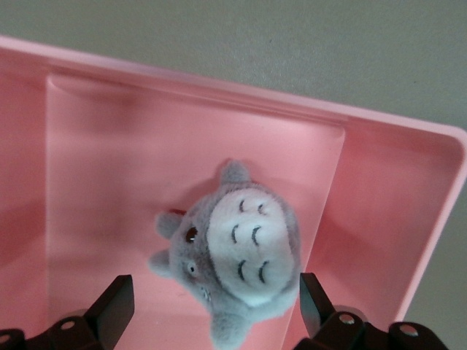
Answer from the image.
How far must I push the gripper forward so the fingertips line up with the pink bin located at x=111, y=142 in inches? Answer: 2.1 inches.
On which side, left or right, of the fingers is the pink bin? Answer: Left.
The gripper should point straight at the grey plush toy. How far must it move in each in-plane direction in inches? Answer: Right: 0.4 inches, then up: 0.6 inches.
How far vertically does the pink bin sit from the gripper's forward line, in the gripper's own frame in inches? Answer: Up: 3.1 inches.
